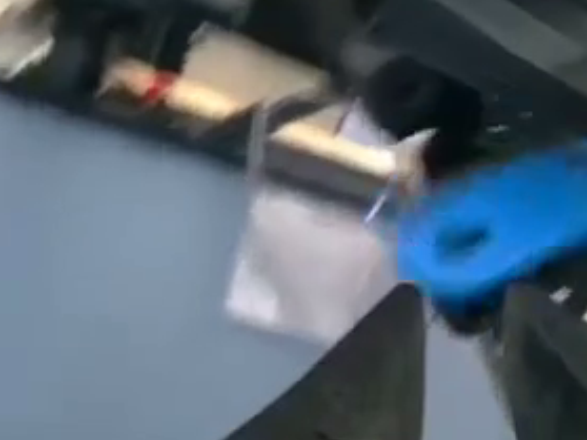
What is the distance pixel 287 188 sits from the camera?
2.206 ft

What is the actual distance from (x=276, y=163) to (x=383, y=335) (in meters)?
0.623

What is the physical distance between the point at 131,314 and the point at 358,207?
319 millimetres

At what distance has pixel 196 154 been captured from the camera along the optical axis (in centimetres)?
65.7

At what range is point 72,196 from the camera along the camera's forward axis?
52.2 centimetres

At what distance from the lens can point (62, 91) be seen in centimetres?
63.3

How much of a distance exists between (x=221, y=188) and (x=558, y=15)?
0.521 meters

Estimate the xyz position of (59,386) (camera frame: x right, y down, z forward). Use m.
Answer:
(-0.114, 0.082, 0.364)

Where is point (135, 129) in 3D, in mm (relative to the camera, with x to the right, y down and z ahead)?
(-138, -82, 641)

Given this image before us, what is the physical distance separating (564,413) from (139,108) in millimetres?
618

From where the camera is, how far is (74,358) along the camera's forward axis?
0.383 meters

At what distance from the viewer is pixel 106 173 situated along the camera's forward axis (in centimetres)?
56.7

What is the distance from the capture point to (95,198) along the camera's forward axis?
1.739 ft

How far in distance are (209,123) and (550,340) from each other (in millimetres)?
622

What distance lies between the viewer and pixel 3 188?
1.633ft

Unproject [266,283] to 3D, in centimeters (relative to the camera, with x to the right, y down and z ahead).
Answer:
(-1.7, 4.5, 50.2)

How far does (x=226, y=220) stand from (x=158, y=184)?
64 millimetres

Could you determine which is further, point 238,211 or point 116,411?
point 238,211

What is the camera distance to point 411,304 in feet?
0.311

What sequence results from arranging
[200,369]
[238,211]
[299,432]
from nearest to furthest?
[299,432], [200,369], [238,211]

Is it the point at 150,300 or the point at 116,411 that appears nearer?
the point at 116,411

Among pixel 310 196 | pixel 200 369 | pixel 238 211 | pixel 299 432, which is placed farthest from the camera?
pixel 310 196

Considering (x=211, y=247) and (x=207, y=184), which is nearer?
(x=211, y=247)
